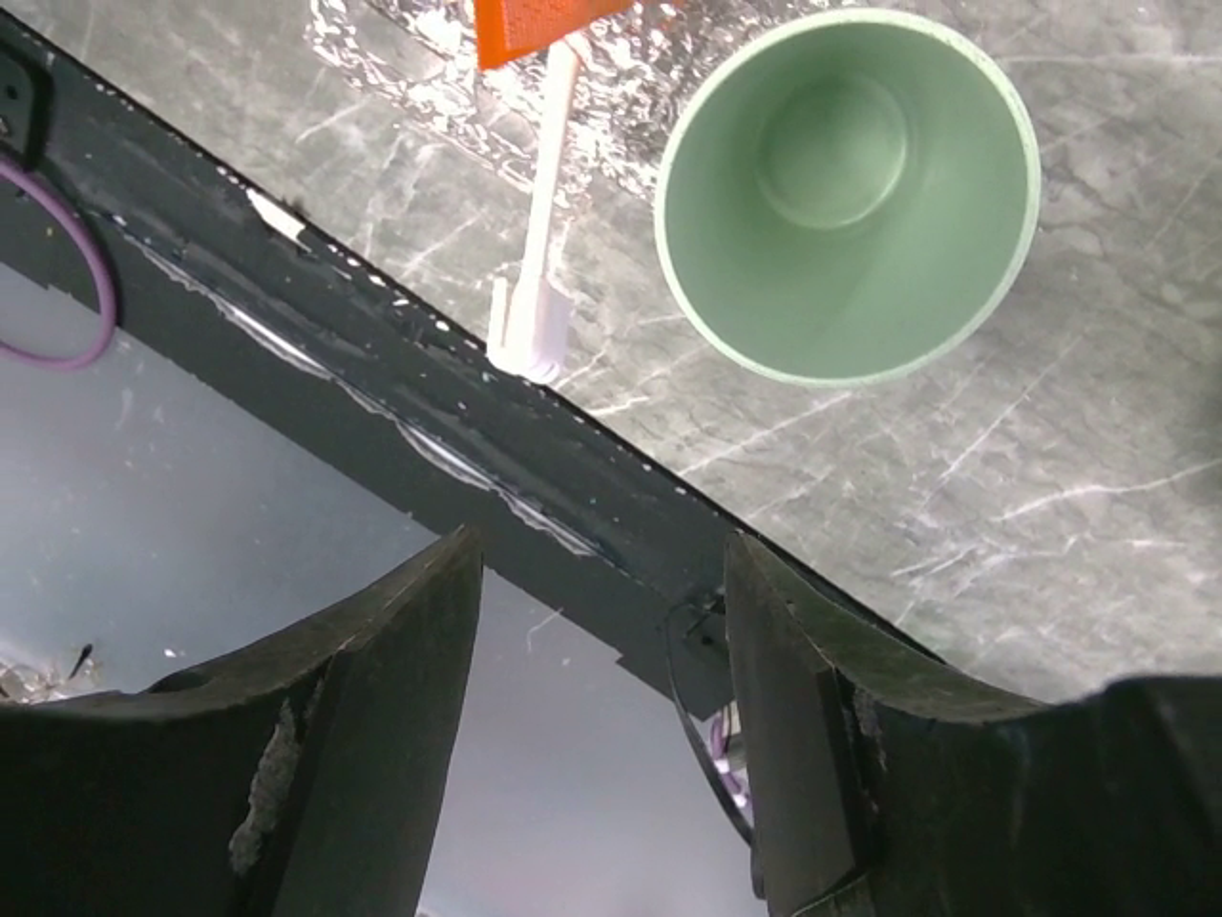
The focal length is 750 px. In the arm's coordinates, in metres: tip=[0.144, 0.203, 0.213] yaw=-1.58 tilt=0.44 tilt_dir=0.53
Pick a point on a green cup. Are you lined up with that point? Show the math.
Green cup: pixel (846, 209)
Going straight down, the gripper lands at: (728, 275)
Gap right in the picture: about 0.046 m
Gap up in the picture: about 0.030 m
Picture right, in the arm's axes = (cos(yaw), sin(yaw)) = (cos(-1.58), sin(-1.58)) = (-0.009, -1.000)
Picture up, in the arm's axes = (-sin(yaw), cos(yaw)) = (1.000, -0.009)
Move = gap right * picture right + gap up * picture up = 0.046 * (-0.009, -1.000) + 0.030 * (1.000, -0.009) = (0.030, -0.046) m
New position = tip + move = (0.144, 0.203) + (0.030, -0.046) = (0.174, 0.157) m
Distance to move = sqrt(0.030^2 + (-0.046)^2) = 0.055 m
Lined up (within 0.02 m)? 0.055 >= 0.02, so no
